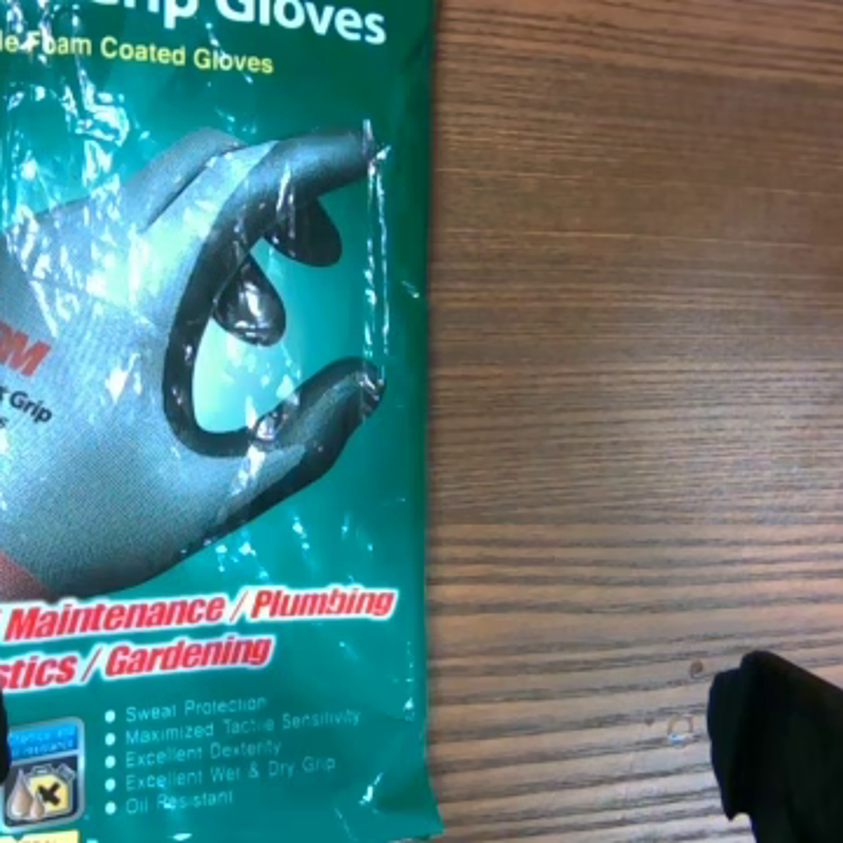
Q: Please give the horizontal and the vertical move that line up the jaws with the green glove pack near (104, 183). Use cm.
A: left: 5.3, then up: 4.8
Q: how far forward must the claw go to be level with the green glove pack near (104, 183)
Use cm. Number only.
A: 8.8
